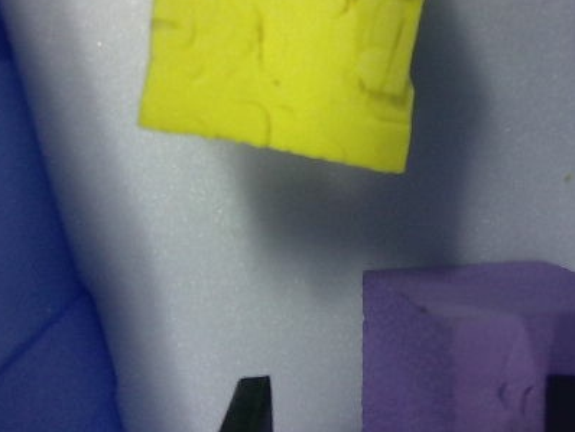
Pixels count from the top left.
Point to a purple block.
(512,385)
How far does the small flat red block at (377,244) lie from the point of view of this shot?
I can't answer that: there isn't a small flat red block in the photo.
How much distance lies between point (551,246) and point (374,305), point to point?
Around 2.3 inches
